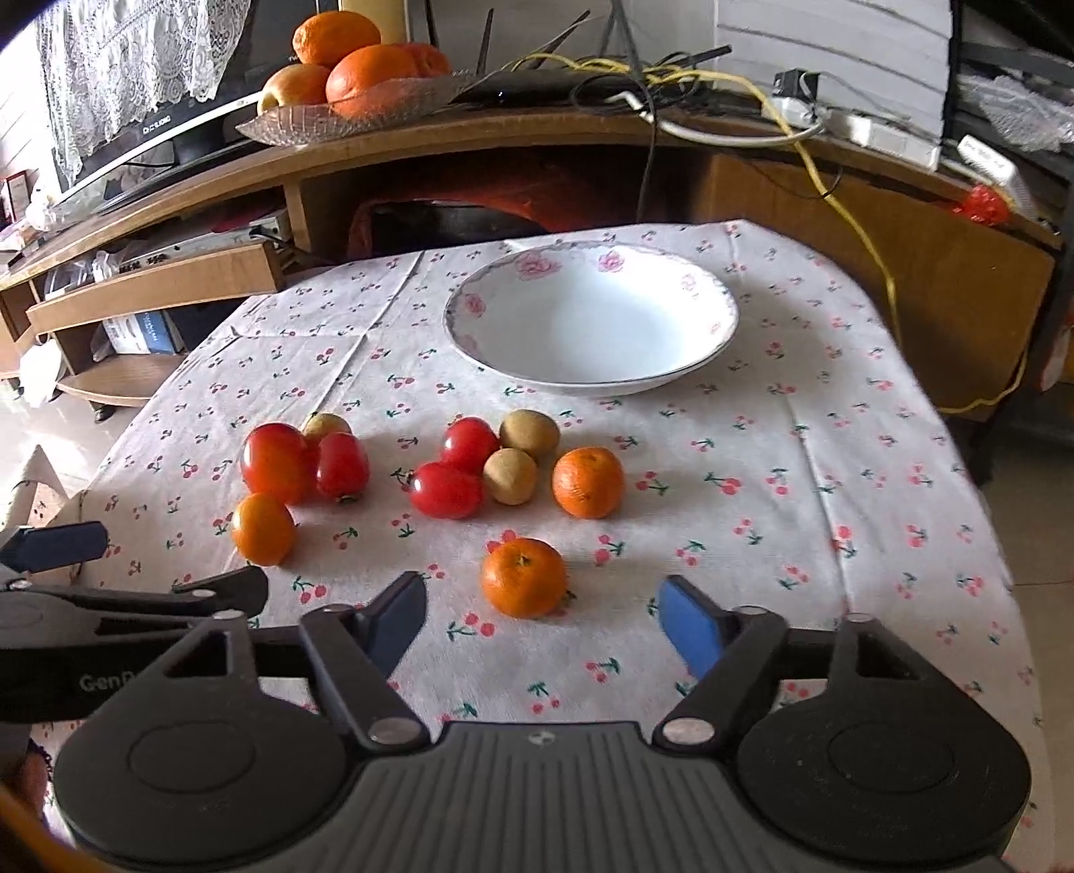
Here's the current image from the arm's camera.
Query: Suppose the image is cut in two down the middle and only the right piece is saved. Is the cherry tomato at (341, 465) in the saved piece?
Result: no
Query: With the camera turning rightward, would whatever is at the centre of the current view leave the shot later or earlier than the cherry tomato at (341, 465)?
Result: later
